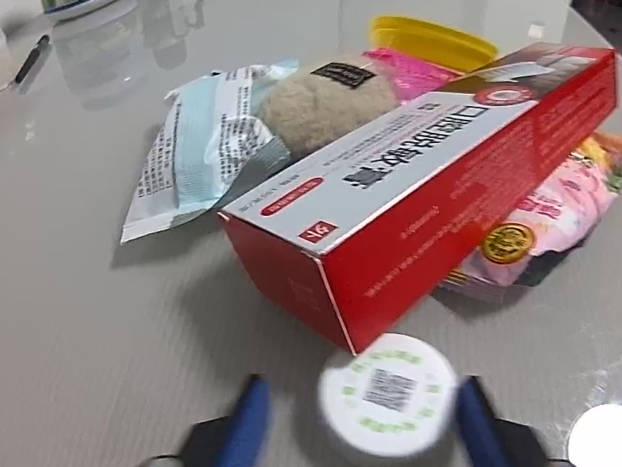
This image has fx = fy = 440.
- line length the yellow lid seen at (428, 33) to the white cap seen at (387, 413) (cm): 17.8
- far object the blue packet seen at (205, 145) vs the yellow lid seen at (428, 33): yellow lid
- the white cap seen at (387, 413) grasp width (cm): 3.8
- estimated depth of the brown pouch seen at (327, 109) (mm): 165
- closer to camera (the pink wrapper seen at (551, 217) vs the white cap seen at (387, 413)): white cap
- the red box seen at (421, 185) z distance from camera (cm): 11.2
